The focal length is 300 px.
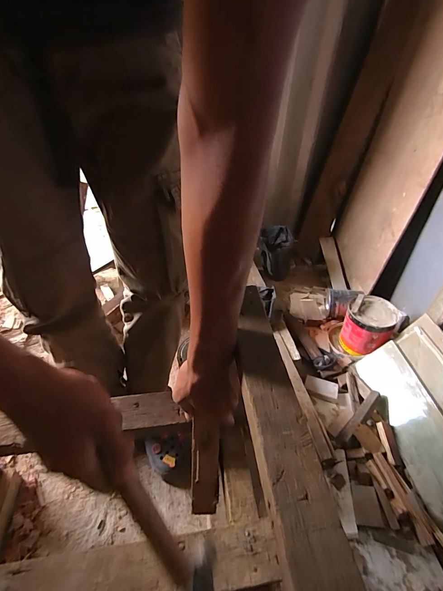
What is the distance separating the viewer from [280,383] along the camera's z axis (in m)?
0.32

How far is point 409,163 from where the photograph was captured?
3.120 ft

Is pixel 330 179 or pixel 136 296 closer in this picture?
pixel 136 296

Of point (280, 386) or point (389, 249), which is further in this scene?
point (389, 249)

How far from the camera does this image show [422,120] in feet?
2.96

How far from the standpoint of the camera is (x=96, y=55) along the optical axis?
0.36 metres

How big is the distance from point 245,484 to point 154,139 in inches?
19.60

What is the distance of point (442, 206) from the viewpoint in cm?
87.3

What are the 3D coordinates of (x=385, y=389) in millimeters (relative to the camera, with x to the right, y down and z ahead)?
(480, 274, 876)

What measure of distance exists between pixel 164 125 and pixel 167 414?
42.2cm

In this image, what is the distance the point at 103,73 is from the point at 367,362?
3.183ft

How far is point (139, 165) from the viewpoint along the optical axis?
44.5 cm

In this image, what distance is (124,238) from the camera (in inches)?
20.64

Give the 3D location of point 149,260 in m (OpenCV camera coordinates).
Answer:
(-0.127, -0.062, 0.541)

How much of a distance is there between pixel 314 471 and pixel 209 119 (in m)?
0.28

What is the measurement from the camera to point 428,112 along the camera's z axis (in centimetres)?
87.7

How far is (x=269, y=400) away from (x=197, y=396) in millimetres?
104

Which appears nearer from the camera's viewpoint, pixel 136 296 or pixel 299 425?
pixel 299 425

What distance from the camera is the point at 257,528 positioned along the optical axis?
369 mm

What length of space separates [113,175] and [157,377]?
0.45m

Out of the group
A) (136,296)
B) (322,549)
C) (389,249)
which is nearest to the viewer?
(322,549)

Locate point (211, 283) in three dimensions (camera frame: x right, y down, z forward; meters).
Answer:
(-0.008, -0.012, 0.281)

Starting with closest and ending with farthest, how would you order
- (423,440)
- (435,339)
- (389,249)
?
(423,440)
(435,339)
(389,249)
